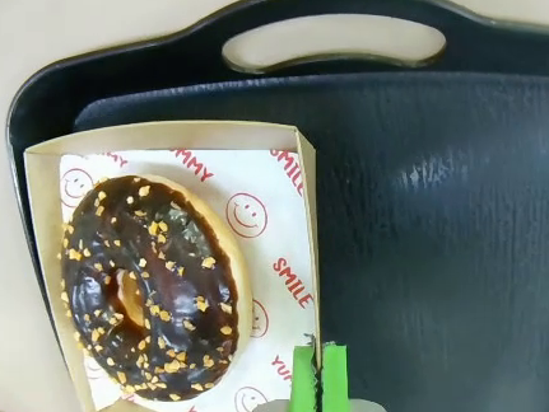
Input: What is the depth value of the spot at pixel (x=163, y=19)?
Output: Maybe 7.5 inches.
Input: Depth estimate for the spot at pixel (x=489, y=75), please.
Output: The depth is 6.8 inches.
Input: Give a pixel on the chocolate donut, and its distance along the optical axis in inches. If it isn't there, say "N/A".
Output: (x=150, y=286), 6.7 inches
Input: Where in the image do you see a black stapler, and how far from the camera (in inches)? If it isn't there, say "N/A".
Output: N/A
Input: Determine whether the black tray at (x=475, y=188) is located at a distance greater than 20 inches from the camera. If it isn't there, say "N/A".
Output: Nope
Input: Is the box at (x=280, y=258) further away from the camera than the spot at pixel (x=375, y=302)? If it isn't there, say "N/A".
Output: Nope
